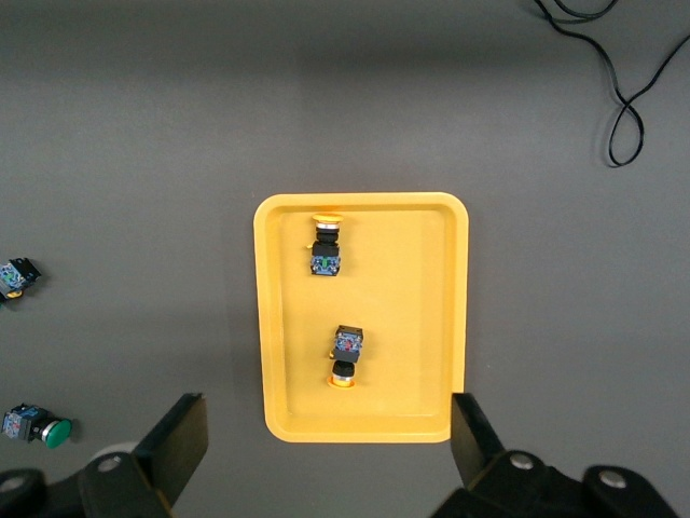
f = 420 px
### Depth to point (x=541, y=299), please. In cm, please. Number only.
55.1

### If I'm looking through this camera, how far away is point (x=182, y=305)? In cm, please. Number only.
57.4

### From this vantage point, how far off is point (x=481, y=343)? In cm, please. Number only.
56.4

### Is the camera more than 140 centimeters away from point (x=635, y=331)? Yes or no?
No.

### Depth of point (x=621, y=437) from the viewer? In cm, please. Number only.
57.8

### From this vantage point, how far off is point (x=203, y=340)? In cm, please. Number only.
58.0

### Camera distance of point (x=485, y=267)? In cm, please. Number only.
54.8

